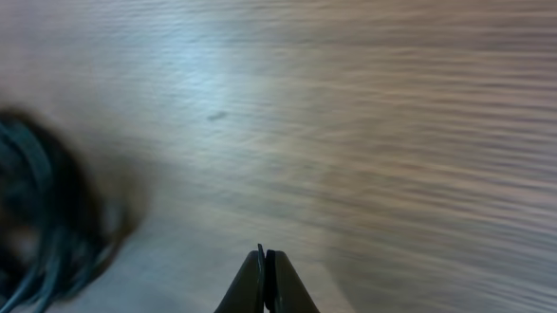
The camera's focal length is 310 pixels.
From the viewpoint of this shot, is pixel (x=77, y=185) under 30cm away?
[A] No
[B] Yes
B
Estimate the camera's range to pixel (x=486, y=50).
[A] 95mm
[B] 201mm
A
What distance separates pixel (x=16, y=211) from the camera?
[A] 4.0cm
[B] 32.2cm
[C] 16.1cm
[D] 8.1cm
C
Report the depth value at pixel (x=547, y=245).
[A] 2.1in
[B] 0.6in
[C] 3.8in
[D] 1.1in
C
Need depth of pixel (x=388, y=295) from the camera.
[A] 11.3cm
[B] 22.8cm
A
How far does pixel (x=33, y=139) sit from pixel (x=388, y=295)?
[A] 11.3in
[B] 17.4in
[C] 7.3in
C
